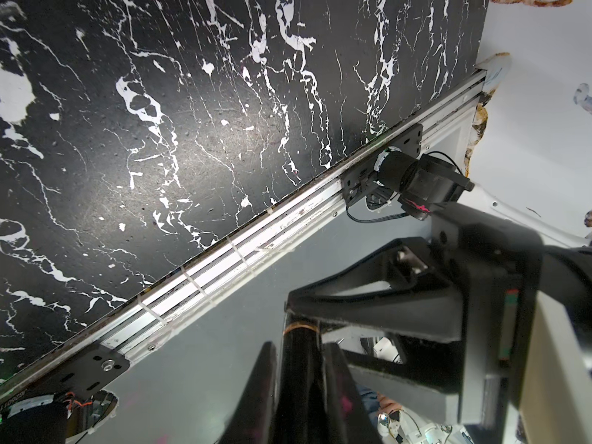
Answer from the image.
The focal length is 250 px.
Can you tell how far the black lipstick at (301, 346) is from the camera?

I'd estimate 93 millimetres.

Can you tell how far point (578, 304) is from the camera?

I'd estimate 101 millimetres.

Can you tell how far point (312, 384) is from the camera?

I'd estimate 77 millimetres.

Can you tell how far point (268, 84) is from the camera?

I'd estimate 282 millimetres.

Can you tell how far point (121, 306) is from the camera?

I'd estimate 325 millimetres.

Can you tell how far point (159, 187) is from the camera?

I'd estimate 277 millimetres.

